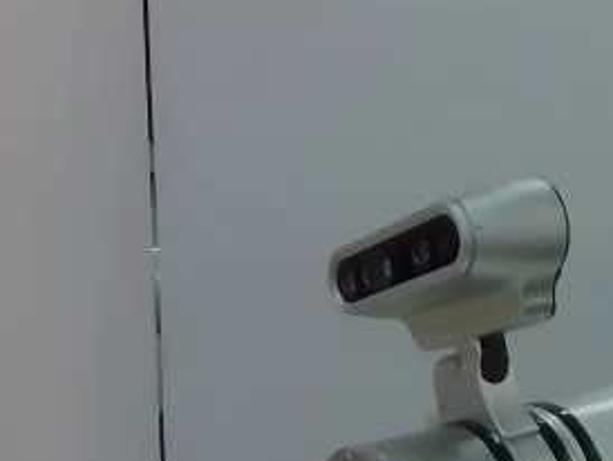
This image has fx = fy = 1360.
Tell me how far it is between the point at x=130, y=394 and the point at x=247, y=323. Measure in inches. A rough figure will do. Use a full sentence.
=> The point at x=247, y=323 lies at a distance from the point at x=130, y=394 of about 4 inches.
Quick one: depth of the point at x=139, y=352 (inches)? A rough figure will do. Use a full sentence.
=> Along the camera's viewing axis, the point at x=139, y=352 is 36 inches out.
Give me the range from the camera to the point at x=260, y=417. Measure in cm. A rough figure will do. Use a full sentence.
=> In camera coordinates, the point at x=260, y=417 has a depth of 89 centimetres.
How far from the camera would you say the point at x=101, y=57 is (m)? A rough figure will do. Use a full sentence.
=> The distance between the lens and the point at x=101, y=57 is 0.89 metres.
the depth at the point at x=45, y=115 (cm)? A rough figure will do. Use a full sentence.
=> The point at x=45, y=115 sits 82 centimetres from the camera.
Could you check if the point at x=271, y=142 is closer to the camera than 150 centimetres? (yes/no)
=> Yes
